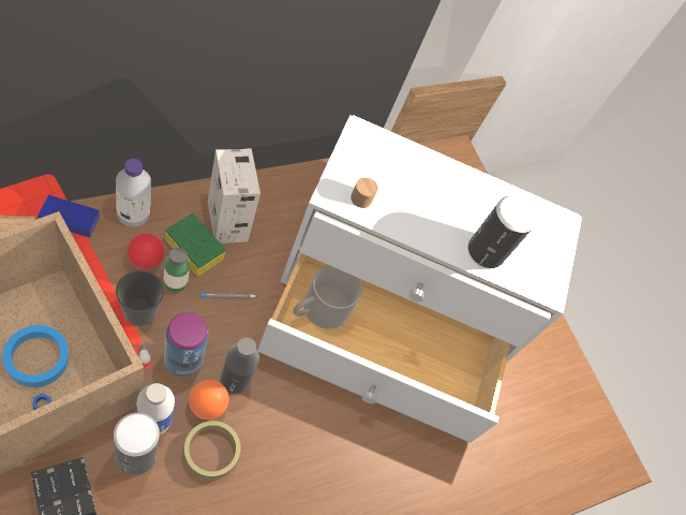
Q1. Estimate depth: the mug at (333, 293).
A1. 1.42 m.

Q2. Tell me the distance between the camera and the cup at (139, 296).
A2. 1.33 m.

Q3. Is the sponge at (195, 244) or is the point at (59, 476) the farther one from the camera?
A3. The sponge at (195, 244).

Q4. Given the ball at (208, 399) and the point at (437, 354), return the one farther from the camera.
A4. The point at (437, 354).

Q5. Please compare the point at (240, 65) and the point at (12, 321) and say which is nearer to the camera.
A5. The point at (12, 321).

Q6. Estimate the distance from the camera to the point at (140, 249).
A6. 1.31 m.

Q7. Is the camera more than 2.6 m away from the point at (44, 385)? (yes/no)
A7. No.

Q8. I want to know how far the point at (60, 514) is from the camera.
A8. 1.11 m.

